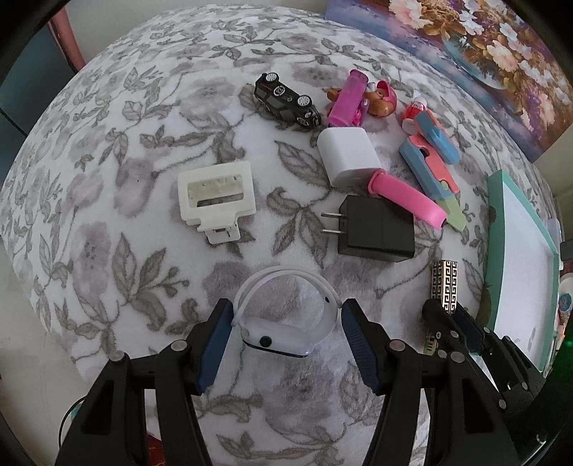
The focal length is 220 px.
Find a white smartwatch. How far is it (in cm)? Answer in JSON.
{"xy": [279, 339], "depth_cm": 11.5}
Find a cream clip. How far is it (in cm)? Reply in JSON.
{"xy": [214, 195], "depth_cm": 15.2}
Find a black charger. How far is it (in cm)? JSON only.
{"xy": [376, 229], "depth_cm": 13.7}
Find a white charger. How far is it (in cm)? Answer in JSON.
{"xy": [347, 157], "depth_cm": 14.6}
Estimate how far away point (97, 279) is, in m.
0.137
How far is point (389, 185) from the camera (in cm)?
13.5
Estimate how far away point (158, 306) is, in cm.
13.9
